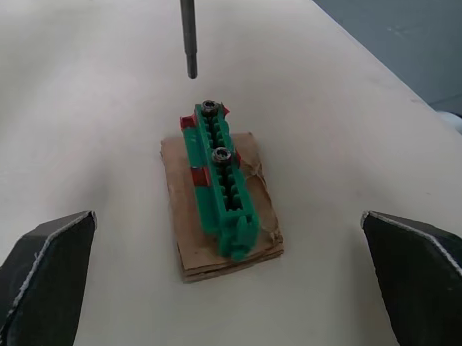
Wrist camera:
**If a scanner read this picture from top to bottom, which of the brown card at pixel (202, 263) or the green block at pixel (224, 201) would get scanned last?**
the brown card

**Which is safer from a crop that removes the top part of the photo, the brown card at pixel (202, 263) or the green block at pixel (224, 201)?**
the brown card

